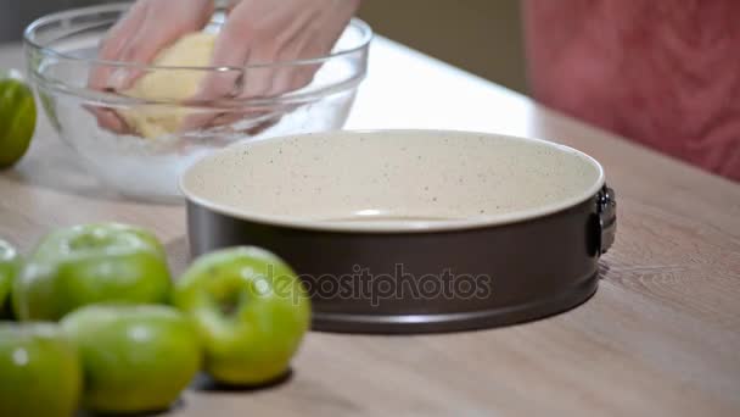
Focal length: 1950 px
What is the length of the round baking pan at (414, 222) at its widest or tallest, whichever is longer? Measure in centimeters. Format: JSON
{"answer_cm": 25.3}
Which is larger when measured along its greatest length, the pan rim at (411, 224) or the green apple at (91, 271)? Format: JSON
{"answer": "pan rim"}
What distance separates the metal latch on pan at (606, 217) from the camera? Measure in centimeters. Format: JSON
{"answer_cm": 118.2}
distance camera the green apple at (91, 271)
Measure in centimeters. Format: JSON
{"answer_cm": 104.8}
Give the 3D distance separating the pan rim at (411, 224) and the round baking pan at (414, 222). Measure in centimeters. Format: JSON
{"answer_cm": 3.4}
